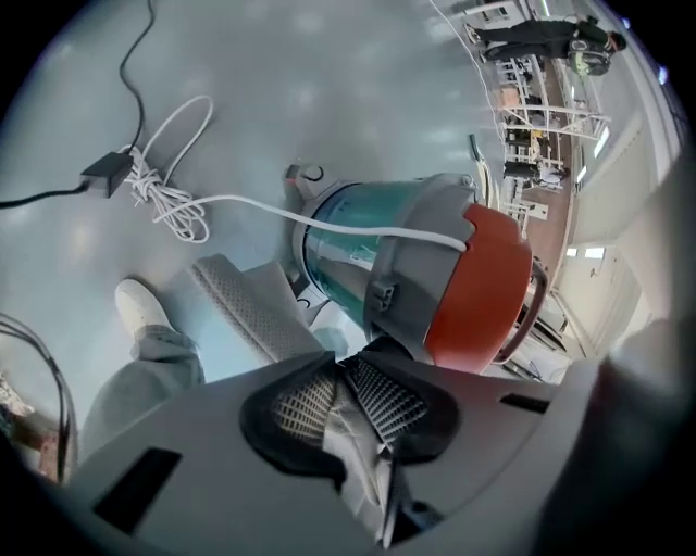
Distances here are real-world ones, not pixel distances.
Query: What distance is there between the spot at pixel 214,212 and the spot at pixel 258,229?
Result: 10.4 cm.
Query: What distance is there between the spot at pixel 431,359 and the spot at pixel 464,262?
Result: 9.7 cm.
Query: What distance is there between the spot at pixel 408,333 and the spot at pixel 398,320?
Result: 1.6 cm.
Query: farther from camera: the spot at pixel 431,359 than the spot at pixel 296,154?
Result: No.
